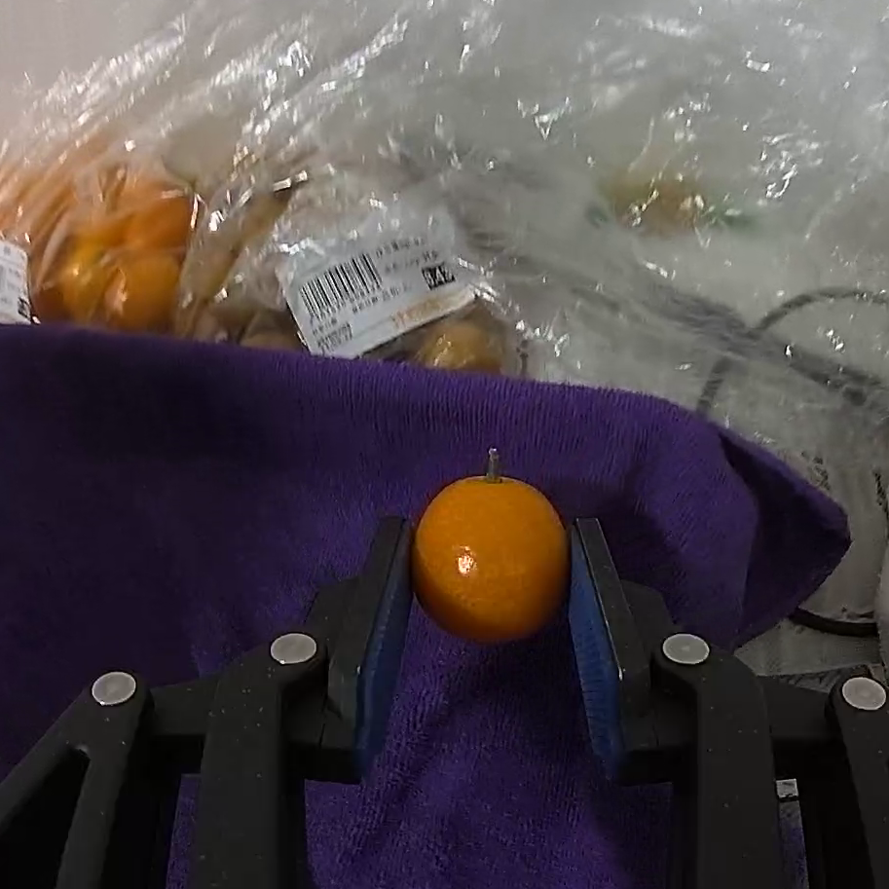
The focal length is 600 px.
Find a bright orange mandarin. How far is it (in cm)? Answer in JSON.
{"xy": [490, 544], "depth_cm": 10.5}
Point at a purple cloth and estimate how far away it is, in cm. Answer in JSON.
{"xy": [95, 504], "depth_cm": 15.8}
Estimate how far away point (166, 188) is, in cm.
21.2
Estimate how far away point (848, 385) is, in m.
0.178
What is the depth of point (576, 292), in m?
0.173
